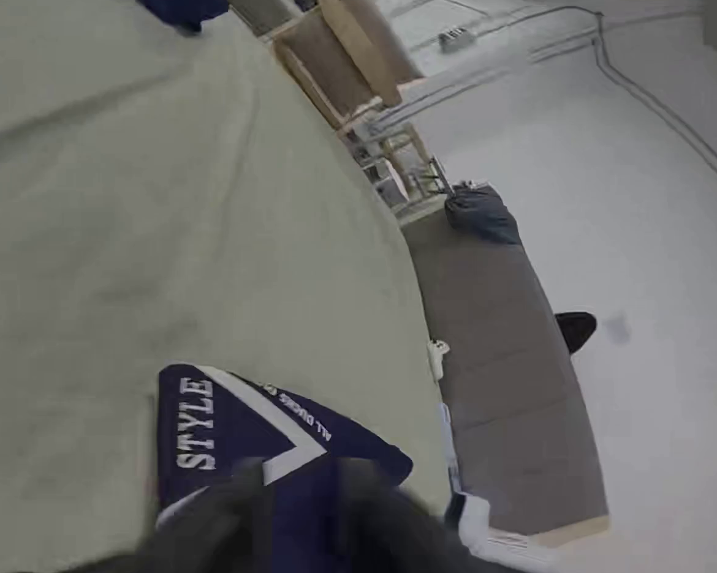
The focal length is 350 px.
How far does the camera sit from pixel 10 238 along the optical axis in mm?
126

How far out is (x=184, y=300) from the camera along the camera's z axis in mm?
240

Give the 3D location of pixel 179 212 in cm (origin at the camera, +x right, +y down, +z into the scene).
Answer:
(-15.1, -6.7, 26.9)

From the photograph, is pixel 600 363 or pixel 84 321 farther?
pixel 600 363

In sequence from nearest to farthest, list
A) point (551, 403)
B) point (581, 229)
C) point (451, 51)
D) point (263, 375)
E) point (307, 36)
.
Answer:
point (263, 375) → point (551, 403) → point (307, 36) → point (581, 229) → point (451, 51)

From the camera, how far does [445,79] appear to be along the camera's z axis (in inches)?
129.52

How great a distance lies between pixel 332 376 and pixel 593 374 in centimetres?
210.3

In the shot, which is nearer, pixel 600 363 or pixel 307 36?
pixel 307 36

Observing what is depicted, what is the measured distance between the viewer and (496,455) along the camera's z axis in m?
0.80

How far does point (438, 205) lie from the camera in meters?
1.31

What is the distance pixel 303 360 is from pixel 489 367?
722 millimetres

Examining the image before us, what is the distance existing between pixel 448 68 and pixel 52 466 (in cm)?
407.4

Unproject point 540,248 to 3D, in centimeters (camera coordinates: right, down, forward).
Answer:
(136.8, -30.3, 242.1)

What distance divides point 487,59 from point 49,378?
13.704 ft

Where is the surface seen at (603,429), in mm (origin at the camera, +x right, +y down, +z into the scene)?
(1486, 788, 1645)

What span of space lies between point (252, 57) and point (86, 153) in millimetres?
571

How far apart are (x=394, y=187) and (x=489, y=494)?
72.15 inches

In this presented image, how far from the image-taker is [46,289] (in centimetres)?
14.1

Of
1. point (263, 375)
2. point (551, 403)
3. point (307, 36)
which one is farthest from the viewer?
point (307, 36)

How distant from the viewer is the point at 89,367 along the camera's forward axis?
15.2 centimetres

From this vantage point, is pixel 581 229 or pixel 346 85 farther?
pixel 581 229

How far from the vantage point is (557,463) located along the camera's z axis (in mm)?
712

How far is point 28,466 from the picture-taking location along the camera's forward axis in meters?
0.10
